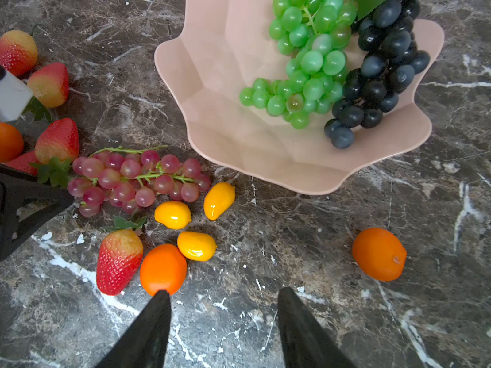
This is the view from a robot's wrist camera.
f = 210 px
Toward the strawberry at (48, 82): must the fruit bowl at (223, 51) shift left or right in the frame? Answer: left
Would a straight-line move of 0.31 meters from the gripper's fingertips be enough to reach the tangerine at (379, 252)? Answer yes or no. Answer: yes
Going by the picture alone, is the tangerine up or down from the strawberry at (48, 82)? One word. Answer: down
